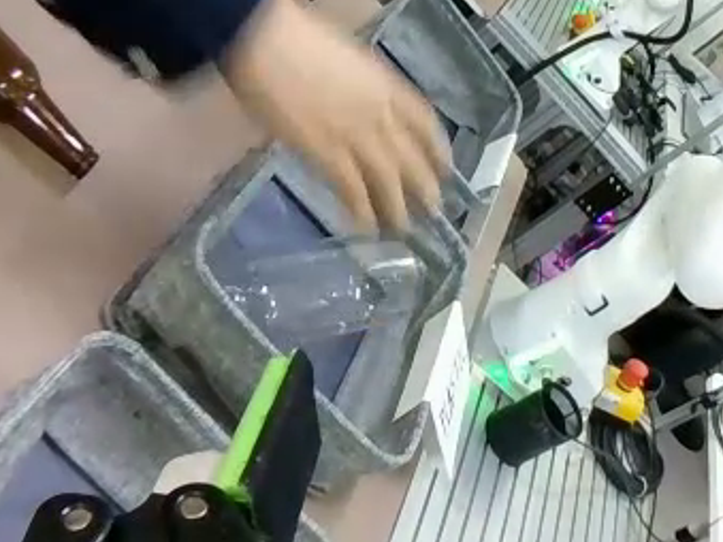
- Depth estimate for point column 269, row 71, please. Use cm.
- 43.9 centimeters
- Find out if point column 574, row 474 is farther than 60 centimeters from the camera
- yes
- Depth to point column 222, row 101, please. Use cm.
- 74.9 centimeters
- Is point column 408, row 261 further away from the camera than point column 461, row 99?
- no
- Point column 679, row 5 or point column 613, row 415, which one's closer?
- point column 613, row 415
